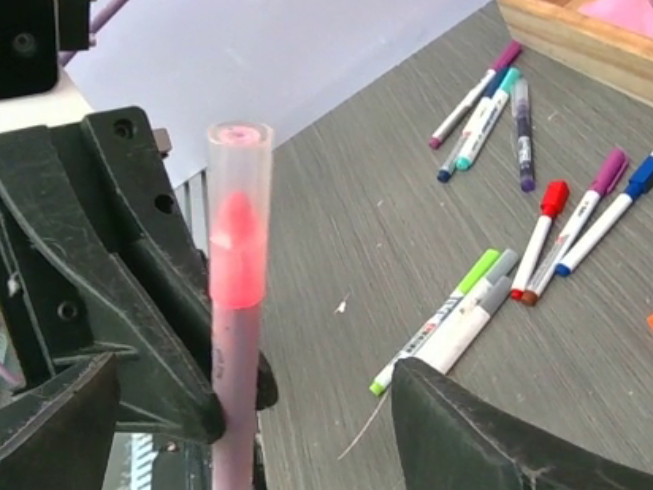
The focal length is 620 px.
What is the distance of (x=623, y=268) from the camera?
0.430 m

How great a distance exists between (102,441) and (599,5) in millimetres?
621

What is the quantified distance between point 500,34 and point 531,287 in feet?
1.161

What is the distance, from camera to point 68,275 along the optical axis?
17.7 cm

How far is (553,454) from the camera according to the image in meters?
0.087

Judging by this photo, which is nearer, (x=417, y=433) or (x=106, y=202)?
(x=417, y=433)

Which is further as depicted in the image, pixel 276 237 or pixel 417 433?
pixel 276 237

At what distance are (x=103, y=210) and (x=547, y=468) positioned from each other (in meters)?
0.172

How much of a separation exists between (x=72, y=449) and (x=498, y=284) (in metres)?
0.394

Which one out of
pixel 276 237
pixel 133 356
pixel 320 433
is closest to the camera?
pixel 133 356

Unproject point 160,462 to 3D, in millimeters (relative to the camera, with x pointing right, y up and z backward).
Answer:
(-147, -193, -530)

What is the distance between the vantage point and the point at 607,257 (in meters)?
0.441

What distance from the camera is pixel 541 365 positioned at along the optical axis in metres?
0.413

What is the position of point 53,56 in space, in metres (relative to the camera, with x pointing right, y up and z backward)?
(-0.098, 0.068, -0.220)

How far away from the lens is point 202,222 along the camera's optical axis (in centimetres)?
77.2

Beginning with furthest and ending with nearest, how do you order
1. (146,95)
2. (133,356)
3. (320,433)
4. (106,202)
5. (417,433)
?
(146,95)
(320,433)
(106,202)
(133,356)
(417,433)

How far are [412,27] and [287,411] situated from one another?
520 millimetres

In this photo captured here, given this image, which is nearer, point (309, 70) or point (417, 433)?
point (417, 433)

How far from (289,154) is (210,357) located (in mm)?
619

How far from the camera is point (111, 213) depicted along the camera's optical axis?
20.8 cm

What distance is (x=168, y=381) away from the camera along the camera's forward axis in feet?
0.525

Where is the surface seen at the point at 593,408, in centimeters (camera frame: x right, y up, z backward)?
(15.7, -9.7, -37.7)

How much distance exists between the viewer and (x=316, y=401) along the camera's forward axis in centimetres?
49.0
